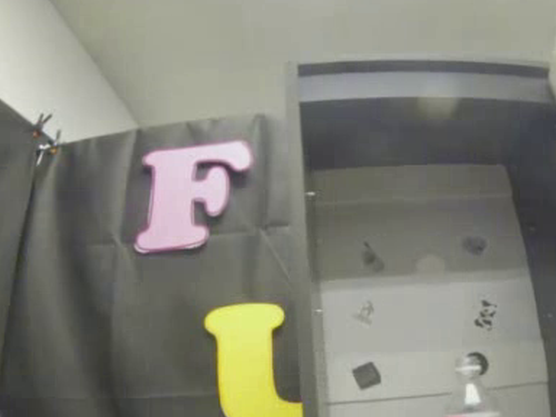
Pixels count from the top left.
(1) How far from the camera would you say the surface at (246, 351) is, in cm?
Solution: 93.0
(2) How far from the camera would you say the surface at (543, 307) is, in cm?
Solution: 66.2
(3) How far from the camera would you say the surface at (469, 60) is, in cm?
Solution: 62.1
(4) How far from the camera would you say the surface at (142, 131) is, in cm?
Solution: 135.3
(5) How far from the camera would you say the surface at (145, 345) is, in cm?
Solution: 97.2
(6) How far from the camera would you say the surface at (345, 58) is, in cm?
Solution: 64.6
